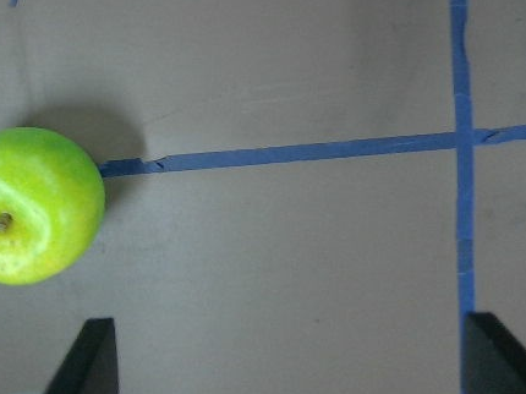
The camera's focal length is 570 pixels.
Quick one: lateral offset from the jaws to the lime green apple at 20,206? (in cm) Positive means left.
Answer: +12.2
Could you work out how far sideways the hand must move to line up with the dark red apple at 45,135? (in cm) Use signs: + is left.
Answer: no dark red apple in this image
